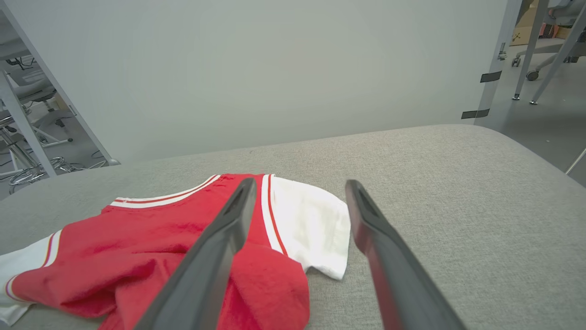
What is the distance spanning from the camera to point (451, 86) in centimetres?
53.3

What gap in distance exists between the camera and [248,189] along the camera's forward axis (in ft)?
0.318

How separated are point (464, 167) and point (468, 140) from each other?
0.086 m

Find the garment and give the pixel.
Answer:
[151,248]

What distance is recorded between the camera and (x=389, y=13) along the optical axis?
46.2cm

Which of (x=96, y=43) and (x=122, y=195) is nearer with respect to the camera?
(x=122, y=195)

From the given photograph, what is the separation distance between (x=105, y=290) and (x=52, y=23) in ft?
2.466

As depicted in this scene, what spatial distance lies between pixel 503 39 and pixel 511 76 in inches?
58.59

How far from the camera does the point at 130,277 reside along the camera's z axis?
173 millimetres

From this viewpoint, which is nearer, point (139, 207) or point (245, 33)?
point (139, 207)

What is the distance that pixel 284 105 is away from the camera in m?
0.608

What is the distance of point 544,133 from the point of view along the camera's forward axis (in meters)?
0.935

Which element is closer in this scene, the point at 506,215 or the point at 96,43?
the point at 506,215

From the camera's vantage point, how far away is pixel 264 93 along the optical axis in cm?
59.4

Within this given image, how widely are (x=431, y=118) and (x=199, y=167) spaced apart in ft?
1.888

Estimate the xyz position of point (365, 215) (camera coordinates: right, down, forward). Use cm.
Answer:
(2.8, 1.9, 8.5)

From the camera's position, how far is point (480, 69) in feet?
1.653

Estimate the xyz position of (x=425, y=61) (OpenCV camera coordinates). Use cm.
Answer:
(30.4, -23.6, 50.7)
